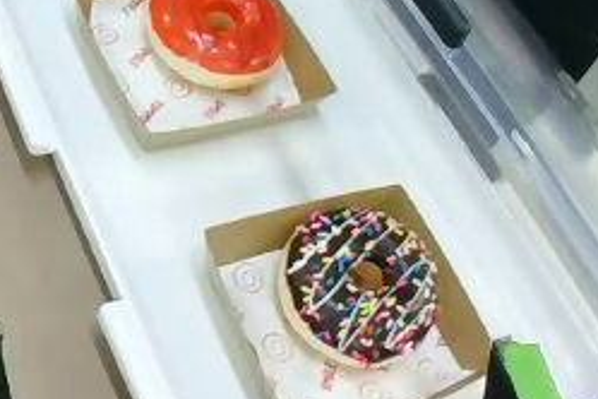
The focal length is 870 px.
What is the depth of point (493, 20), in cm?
39.2
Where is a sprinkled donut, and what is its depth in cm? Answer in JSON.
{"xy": [359, 272], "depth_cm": 47.4}
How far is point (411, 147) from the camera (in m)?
0.590
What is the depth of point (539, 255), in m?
0.558
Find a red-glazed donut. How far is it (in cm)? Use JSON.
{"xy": [214, 30], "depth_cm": 56.6}
